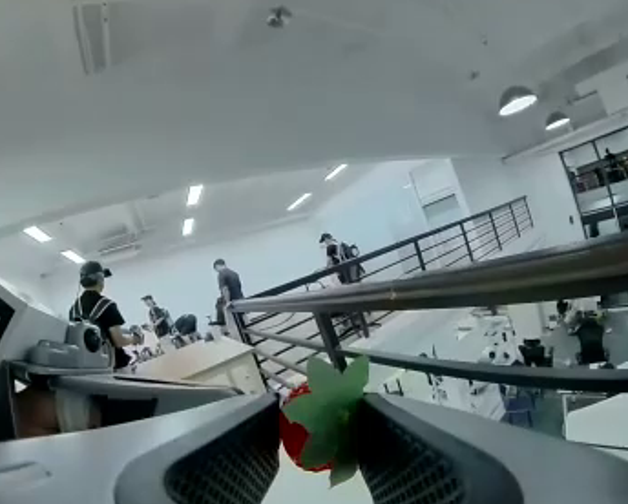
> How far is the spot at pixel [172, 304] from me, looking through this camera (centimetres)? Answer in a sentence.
The spot at pixel [172, 304] sits 715.7 centimetres from the camera.
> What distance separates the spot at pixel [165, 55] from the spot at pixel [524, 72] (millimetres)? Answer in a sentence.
In the real scene, the spot at pixel [165, 55] and the spot at pixel [524, 72] are separated by 5919 millimetres, point to point.
